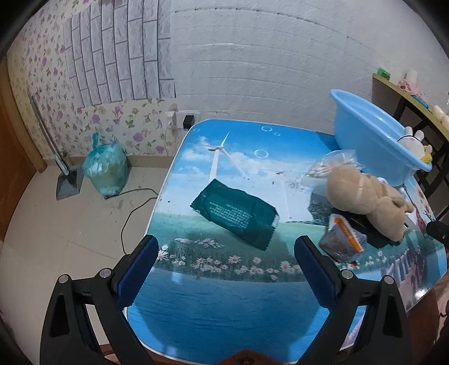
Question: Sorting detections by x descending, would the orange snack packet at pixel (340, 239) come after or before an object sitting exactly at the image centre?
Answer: Before

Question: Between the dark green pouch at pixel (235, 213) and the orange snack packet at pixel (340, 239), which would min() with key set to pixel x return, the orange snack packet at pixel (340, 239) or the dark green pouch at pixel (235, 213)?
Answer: The dark green pouch

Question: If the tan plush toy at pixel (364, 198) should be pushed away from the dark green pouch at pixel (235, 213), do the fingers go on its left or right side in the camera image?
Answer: Left

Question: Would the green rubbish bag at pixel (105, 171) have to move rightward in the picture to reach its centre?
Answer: Yes

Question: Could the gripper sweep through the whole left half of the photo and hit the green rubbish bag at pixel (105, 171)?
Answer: Yes

